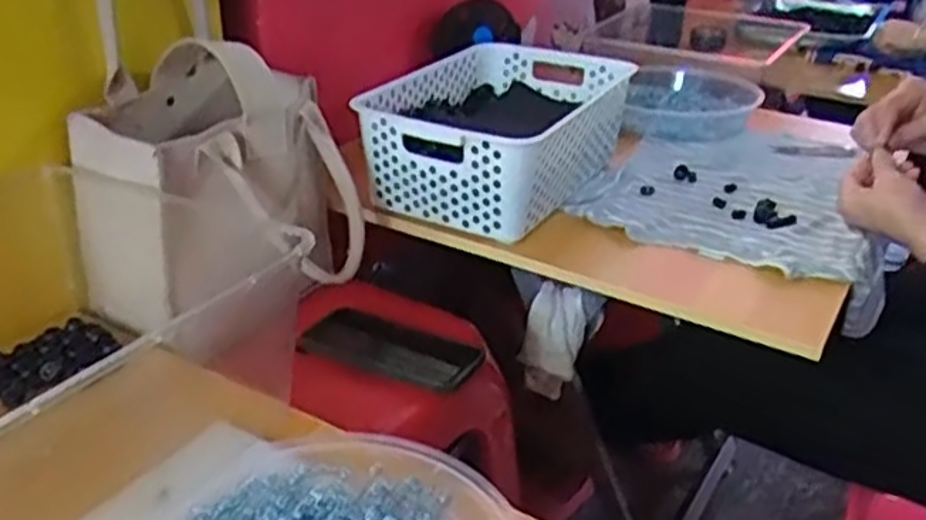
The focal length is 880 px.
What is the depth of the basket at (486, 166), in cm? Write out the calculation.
Edge pixels: (348, 106), (624, 106)
Physical span ~ 30.8 cm
Span in pixels = 624 - 348 = 276 px
Distance from the camera = focal length * physical span / span in pixels = 880 * 30.8 / 276 = 98.2 cm
